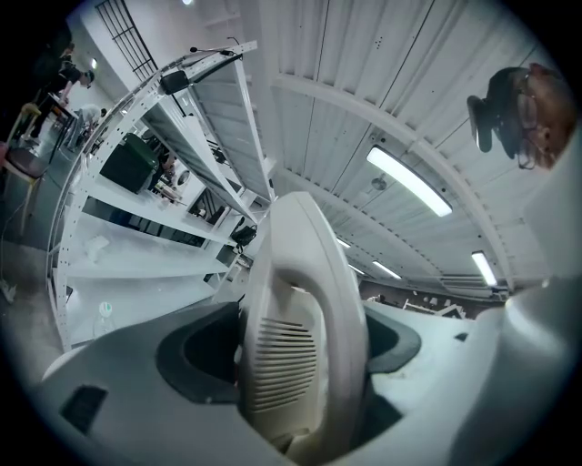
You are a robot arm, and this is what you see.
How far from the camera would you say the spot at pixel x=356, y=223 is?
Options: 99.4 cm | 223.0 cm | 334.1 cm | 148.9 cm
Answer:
334.1 cm
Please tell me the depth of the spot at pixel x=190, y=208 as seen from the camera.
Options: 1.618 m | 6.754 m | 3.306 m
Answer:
3.306 m
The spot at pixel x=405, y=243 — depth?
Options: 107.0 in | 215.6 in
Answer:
107.0 in
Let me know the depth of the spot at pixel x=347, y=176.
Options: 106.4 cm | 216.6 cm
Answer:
216.6 cm
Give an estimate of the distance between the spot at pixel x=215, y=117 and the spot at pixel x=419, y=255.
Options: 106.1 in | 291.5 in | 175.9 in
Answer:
175.9 in
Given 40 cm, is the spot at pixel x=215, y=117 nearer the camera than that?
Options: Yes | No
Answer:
No
